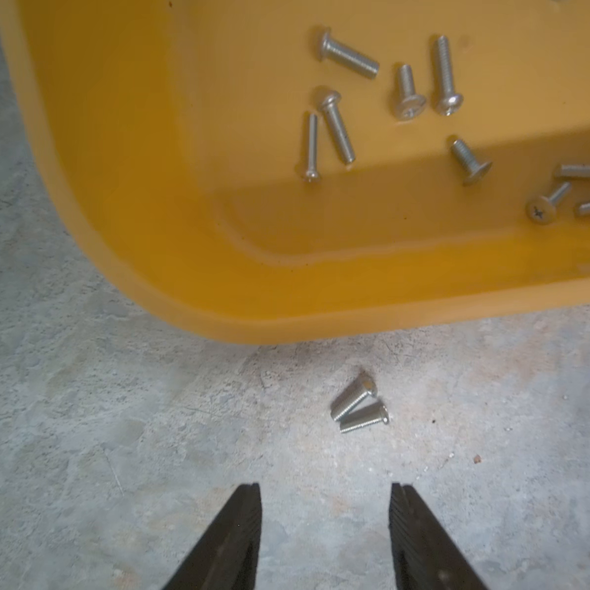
Operator: In the robot's wrist image, does the tool tip move up or down to aim at the screw at column 335, row 50? Tell me briefly.
Robot: It has to go up to point at the screw at column 335, row 50.
Operator: If we only count the gripper's forward direction, how far is the screw at column 335, row 50 from the fingertips (centimeters)? Tell me briefly.
Robot: Close to 8.4 centimetres.
Operator: Determine the left-right offset of the screw at column 335, row 50 from the fingertips. Give it in centimeters. Tell me briefly.
Robot: Close to 0.2 centimetres to the right.
